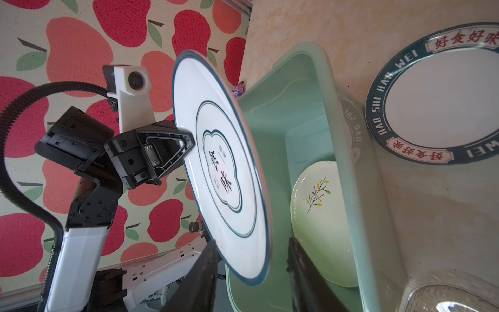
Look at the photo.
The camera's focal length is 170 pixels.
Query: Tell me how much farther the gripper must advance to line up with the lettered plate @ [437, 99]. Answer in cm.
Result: It's 20.4 cm.
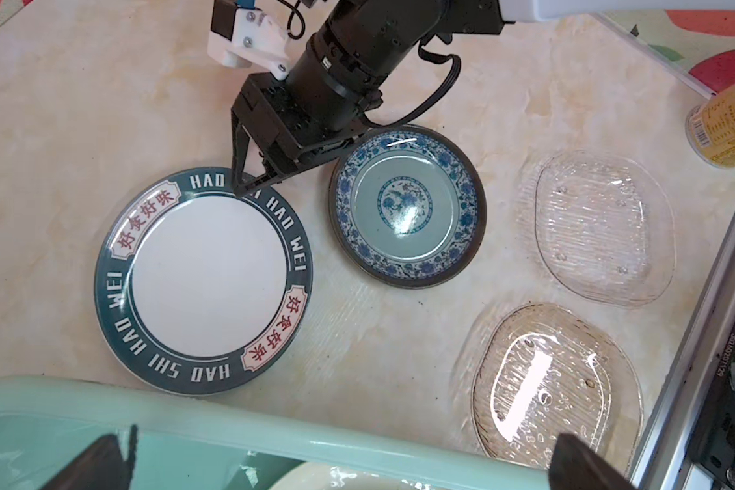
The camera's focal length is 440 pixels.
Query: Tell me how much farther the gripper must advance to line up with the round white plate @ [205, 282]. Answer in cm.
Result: It's 25.2 cm.
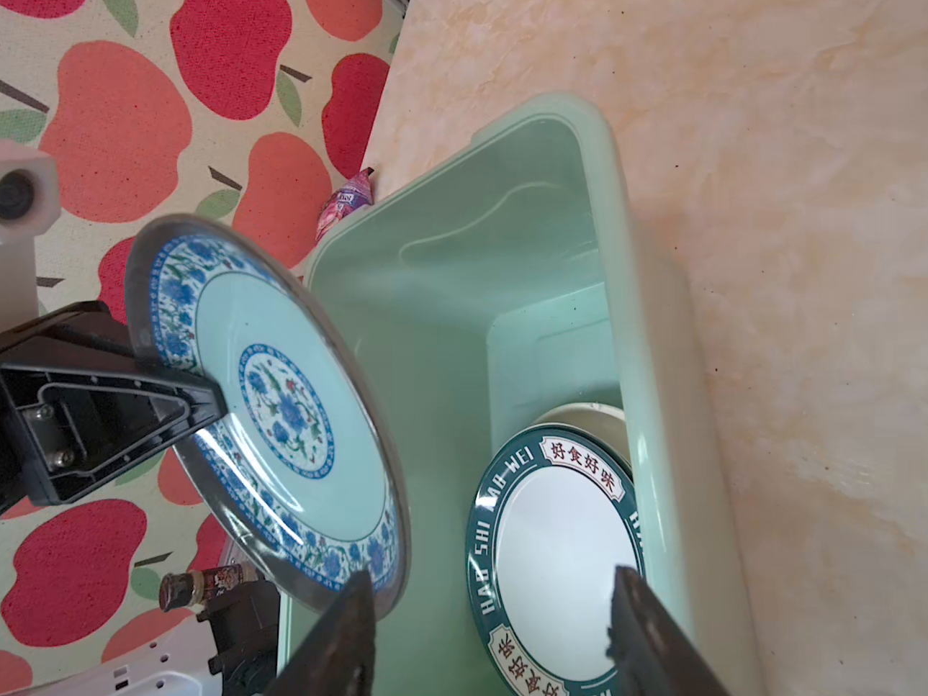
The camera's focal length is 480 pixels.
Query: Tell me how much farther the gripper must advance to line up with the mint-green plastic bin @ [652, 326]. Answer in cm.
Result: It's 11.4 cm.
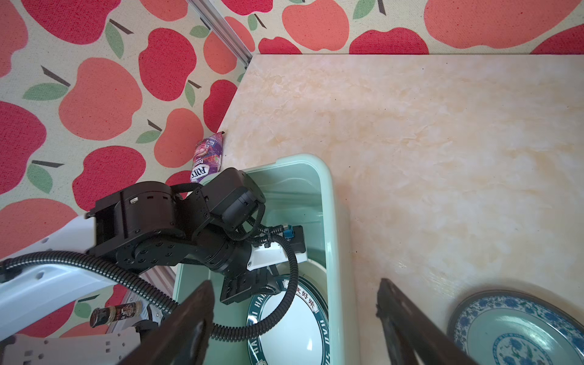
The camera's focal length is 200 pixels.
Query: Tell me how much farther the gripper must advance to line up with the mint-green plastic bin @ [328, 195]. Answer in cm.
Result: It's 14.1 cm.
